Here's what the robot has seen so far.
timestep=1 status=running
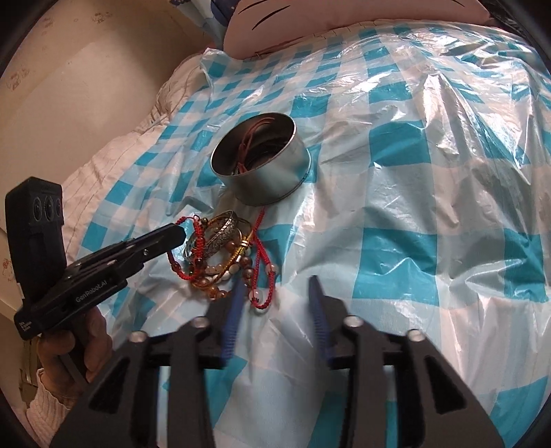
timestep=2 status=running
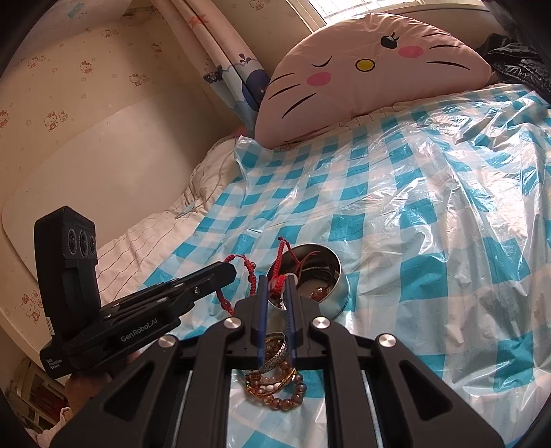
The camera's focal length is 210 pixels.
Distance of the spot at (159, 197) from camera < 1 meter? Yes
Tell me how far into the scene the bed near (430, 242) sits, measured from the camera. 0.200 meters
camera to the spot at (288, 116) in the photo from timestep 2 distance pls 0.775 meters
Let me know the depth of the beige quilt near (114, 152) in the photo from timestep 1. 0.447 meters
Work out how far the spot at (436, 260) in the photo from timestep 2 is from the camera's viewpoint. 0.178 meters
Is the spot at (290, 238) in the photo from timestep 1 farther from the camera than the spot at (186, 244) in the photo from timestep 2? No
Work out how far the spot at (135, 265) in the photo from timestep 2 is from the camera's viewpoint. 0.443 meters
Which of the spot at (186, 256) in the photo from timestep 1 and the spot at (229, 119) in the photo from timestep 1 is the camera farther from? The spot at (229, 119) in the photo from timestep 1
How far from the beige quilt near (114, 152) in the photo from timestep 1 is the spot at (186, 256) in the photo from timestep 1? 0.520 meters
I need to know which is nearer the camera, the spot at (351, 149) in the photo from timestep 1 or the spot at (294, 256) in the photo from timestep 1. The spot at (294, 256) in the photo from timestep 1
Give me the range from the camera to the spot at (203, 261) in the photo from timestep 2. 0.476 meters
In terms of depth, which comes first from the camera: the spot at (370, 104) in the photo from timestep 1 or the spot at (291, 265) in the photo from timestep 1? The spot at (291, 265) in the photo from timestep 1
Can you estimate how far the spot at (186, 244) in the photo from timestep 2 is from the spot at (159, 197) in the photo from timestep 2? 0.454 meters
